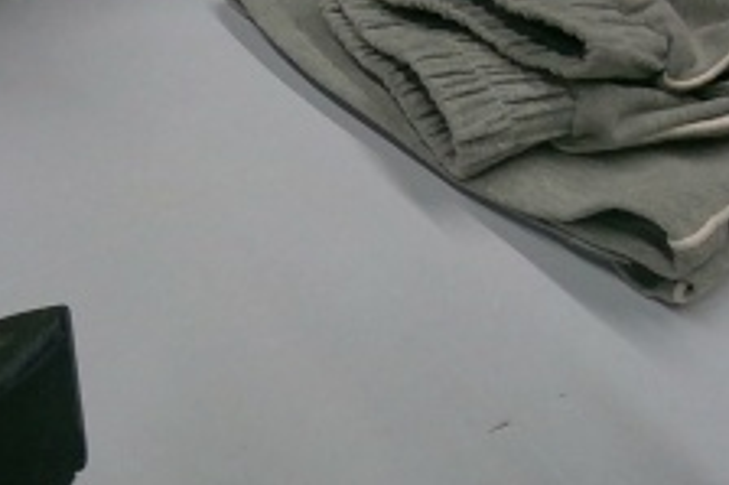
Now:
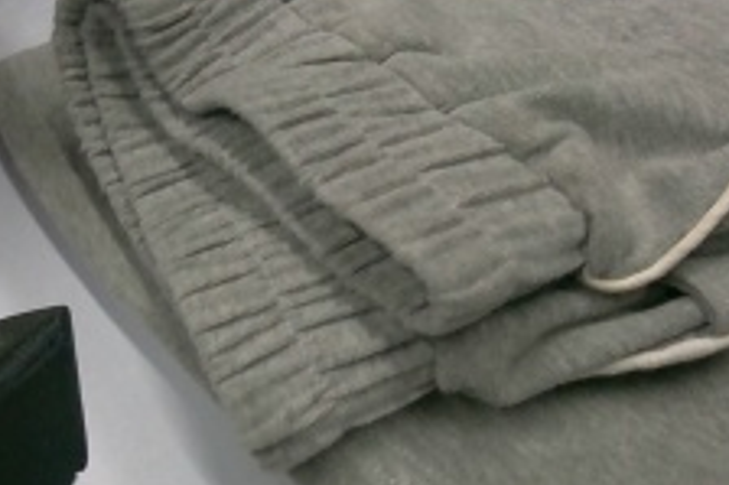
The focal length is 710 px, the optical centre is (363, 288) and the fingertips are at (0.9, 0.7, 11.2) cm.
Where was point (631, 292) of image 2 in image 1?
[691, 92]
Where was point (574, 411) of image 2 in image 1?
[653, 163]
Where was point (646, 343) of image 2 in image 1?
[703, 115]
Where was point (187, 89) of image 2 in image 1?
out of view
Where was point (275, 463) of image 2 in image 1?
[472, 155]
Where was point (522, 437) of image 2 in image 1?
[620, 172]
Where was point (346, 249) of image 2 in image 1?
[520, 44]
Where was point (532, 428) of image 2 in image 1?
[625, 169]
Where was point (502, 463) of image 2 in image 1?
[610, 181]
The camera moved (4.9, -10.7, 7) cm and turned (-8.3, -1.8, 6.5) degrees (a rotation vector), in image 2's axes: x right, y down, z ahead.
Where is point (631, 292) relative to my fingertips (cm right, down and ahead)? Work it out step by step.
In image 1: (691, 92)
Lens distortion: small
With the camera's turn undone = (691, 92) rotated by (8.3, 1.8, -6.5) degrees = (706, -69)
Shift in y = -69 − 292 = -361 px
Pixels from centre = -69 − 288 = -357 px
Depth = (focal length × move down − pixels from centre × move ahead) ÷ shift = (710 × (-10.7) − (-357) × 7) ÷ (-361) = (-7597 − (-2499)) ÷ (-361) = -5098 ÷ (-361) = 14.1 cm
Right of the camera = (x − centre x) × depth ÷ focal length = (631 − 363) × 14.1 ÷ 710 = 5.3 cm
Down from the camera = (y − centre y) × depth ÷ focal length = (292 − 288) × 14.1 ÷ 710 = 0.1 cm
Offset = (right, down, depth) − fingertips = (5.3, 0.1, 14.1) − (0.9, 0.7, 11.2) = (4.4, -0.6, 2.9) cm
Between the fingers? no
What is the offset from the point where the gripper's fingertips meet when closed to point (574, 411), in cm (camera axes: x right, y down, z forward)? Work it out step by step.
In image 1: (653, 163)
Lens distortion: small
With the camera's turn undone = (653, 163) rotated by (8.3, 1.8, -6.5) degrees = (669, 15)
Shift in y = 15 − 411 = -396 px
Pixels from centre = 15 − 288 = -273 px
Depth = (focal length × move down − pixels from centre × move ahead) ÷ shift = (710 × (-10.7) − (-273) × 7) ÷ (-396) = (-7597 − (-1911)) ÷ (-396) = -5686 ÷ (-396) = 14.4 cm
Right of the camera = (x − centre x) × depth ÷ focal length = (574 − 363) × 14.4 ÷ 710 = 4.3 cm
Down from the camera = (y − centre y) × depth ÷ focal length = (411 − 288) × 14.4 ÷ 710 = 2.5 cm
Offset = (right, down, depth) − fingertips = (4.3, 2.5, 14.4) − (0.9, 0.7, 11.2) = (3.4, 1.8, 3.2) cm
Between the fingers? no
